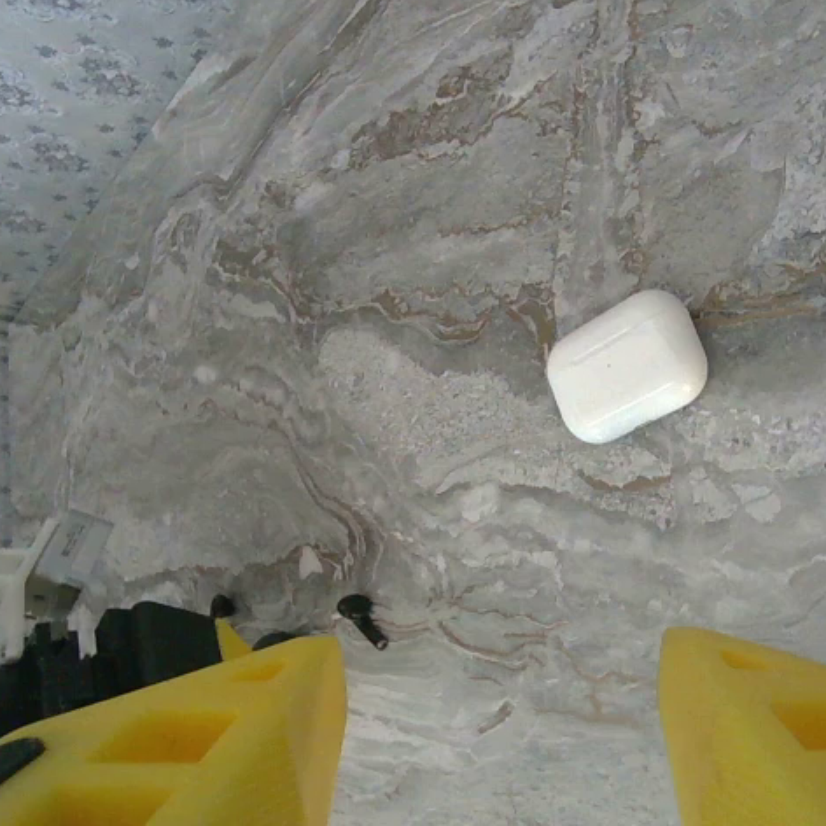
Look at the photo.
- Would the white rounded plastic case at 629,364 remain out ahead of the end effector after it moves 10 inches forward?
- no
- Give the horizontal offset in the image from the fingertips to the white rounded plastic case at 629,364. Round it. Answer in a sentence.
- Seen from the wrist camera, the white rounded plastic case at 629,364 is offset from the fingertips by 5 centimeters to the right.
